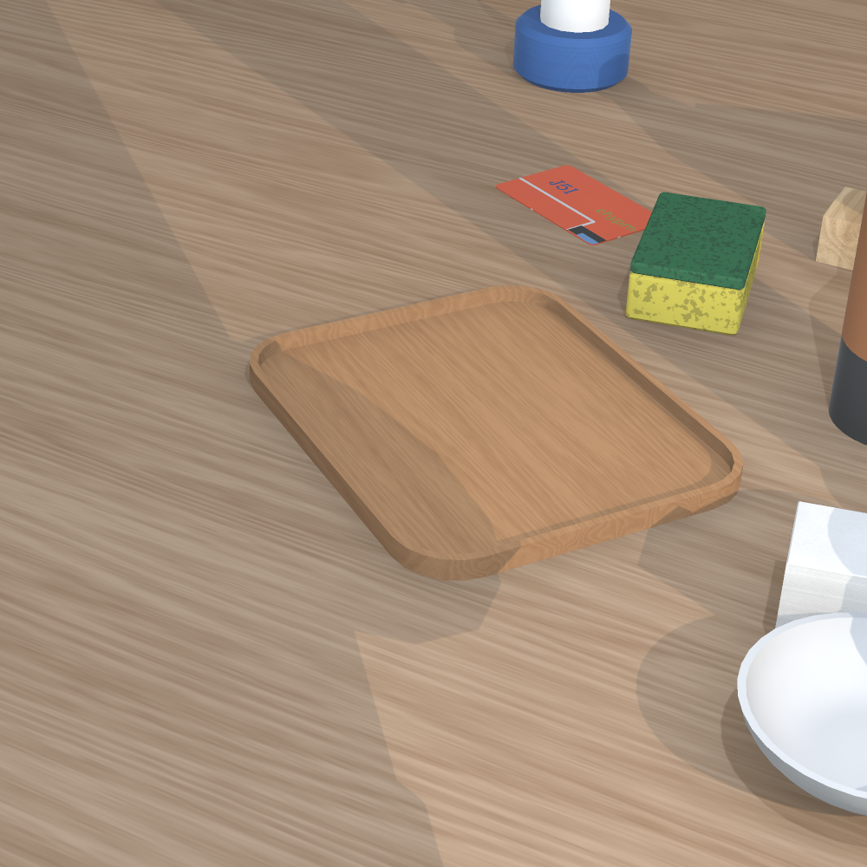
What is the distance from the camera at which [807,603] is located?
2.219 ft

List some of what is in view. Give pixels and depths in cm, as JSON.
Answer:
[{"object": "tray", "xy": [491, 430], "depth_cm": 80.9}]

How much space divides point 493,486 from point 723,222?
0.235 metres

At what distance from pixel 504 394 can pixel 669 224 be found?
0.152m

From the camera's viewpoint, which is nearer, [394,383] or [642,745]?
[642,745]

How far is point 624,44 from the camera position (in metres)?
1.143

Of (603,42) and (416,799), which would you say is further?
(603,42)

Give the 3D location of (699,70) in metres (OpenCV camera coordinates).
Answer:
(0.171, -0.234, 1.185)

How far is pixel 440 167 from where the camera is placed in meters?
1.046

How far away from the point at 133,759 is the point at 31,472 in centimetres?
18.5

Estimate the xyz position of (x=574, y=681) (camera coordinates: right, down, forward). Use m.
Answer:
(0.052, 0.091, 0.673)

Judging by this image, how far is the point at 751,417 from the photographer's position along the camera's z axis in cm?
83.1

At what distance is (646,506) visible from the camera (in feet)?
2.464

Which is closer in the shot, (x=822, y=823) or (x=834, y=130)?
(x=822, y=823)

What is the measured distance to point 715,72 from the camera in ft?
3.883

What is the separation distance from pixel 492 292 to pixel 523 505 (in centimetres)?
17.3

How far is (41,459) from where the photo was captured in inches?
30.80

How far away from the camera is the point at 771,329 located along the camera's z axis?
35.43 inches
